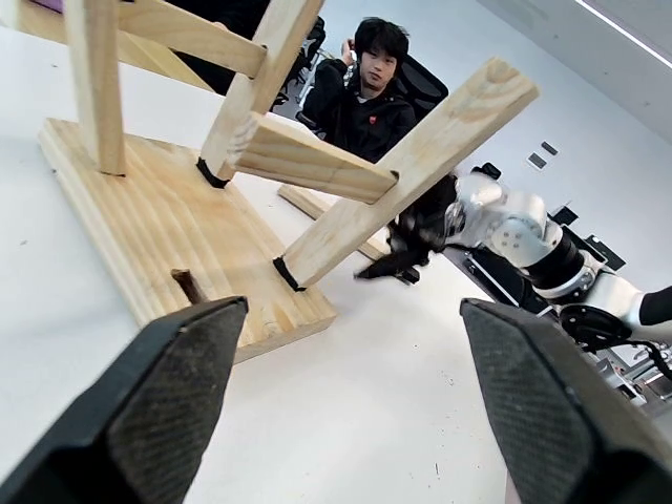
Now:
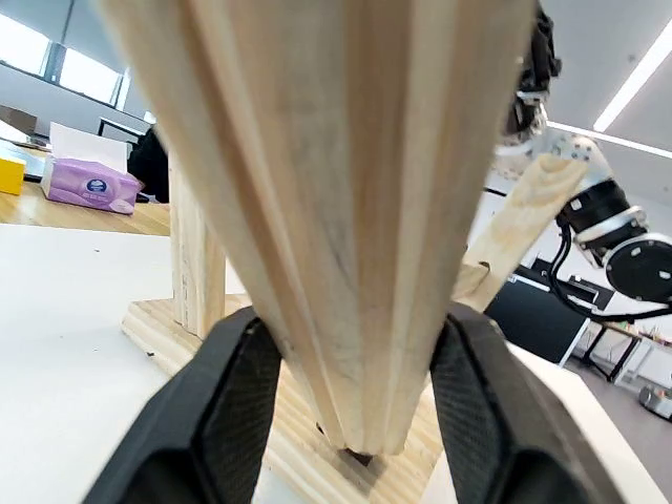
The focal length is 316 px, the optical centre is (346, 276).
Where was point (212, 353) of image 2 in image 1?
on the gripper
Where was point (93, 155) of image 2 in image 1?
out of view
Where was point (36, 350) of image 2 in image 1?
out of view
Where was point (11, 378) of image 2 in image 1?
out of view
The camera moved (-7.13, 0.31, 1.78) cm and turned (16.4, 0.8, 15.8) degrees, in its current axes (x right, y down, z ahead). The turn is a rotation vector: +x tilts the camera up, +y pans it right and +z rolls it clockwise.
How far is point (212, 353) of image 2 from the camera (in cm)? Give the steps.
In image 1: it moves with the camera, so can't triangulate
Estimated depth ≈ 6.7 cm
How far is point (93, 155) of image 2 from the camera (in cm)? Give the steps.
In image 1: out of view, so can't triangulate
Estimated depth ≈ 57.9 cm
